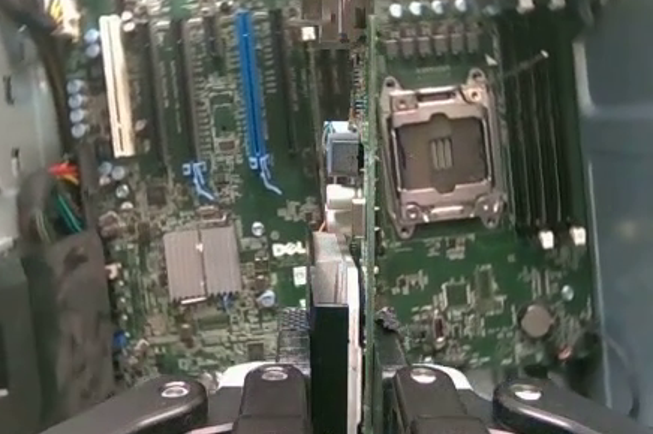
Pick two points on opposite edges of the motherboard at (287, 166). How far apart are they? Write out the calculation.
Actual size ≈ 31.0 cm
Edges: (89, 201), (573, 116)
Size in pixels = √((573 − 89)² + (201 − 116)²) = 491 px
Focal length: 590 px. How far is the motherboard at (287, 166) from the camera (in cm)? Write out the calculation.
Depth = focal length × actual size / size in pixels = 590 × 31.0 / 491 = 37.3 cm
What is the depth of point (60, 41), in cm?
36.5
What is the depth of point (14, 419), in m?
0.247
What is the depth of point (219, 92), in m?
0.373
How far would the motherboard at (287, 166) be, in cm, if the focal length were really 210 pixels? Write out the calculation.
Depth = focal length × actual size / size in pixels = 210 × 31.0 / 491 = 13.3 cm
